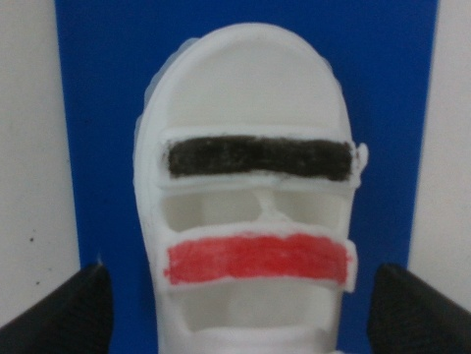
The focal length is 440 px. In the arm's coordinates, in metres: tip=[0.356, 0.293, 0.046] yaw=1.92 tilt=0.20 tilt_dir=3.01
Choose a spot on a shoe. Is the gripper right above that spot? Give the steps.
Shoe: at (248, 212)
Going straight down, the gripper lands at: (244, 294)
Gap right in the picture ≈ -0.001 m
Gap up in the picture ≈ 0.025 m
Picture right, in the arm's axes = (cos(yaw), sin(yaw)) = (cos(1.92), sin(1.92)) = (-0.342, 0.940)
Picture up, in the arm's axes = (-sin(yaw), cos(yaw)) = (-0.940, -0.342)
Move = gap right * picture right + gap up * picture up = -0.001 * (-0.342, 0.940) + 0.025 * (-0.940, -0.342) = (-0.023, -0.009) m
Target = tip + move = (0.356, 0.293) + (-0.023, -0.009) = (0.333, 0.284) m
Distance to move = sqrt((-0.023)^2 + (-0.009)^2) = 0.025 m
Lined up (within 0.02 m)? 0.025 >= 0.02, so no
